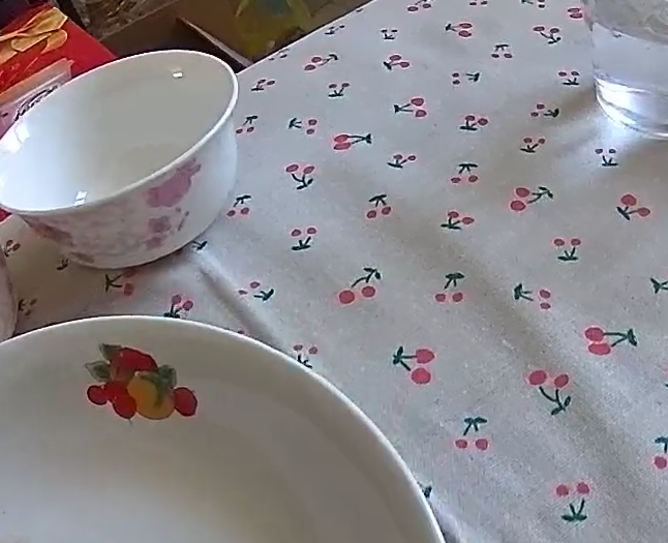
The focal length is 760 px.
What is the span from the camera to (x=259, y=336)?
28.0 cm

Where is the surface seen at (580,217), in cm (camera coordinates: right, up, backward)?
(9.5, 2.3, -28.8)

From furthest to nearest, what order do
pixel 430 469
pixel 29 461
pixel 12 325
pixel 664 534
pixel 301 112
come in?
pixel 301 112 > pixel 12 325 > pixel 430 469 > pixel 664 534 > pixel 29 461

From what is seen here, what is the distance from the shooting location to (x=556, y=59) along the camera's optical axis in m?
0.362

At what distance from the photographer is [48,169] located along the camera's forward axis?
1.089ft

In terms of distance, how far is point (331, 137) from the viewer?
353 millimetres

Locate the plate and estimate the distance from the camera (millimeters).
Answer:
[202,498], 162 millimeters

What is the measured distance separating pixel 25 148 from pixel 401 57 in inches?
7.50

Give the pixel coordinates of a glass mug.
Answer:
[667,11]

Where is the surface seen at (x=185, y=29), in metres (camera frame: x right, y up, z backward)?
(-0.200, 0.346, -1.036)

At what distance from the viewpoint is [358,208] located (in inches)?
12.43

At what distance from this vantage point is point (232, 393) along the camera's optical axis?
16.2 centimetres

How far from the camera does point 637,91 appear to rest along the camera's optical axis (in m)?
0.302

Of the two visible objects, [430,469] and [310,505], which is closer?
[310,505]

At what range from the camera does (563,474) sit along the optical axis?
217 mm

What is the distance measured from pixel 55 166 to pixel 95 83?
4.4cm

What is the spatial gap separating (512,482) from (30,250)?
25.0cm

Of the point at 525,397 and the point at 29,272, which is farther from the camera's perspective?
the point at 29,272

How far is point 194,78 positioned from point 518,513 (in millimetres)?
226
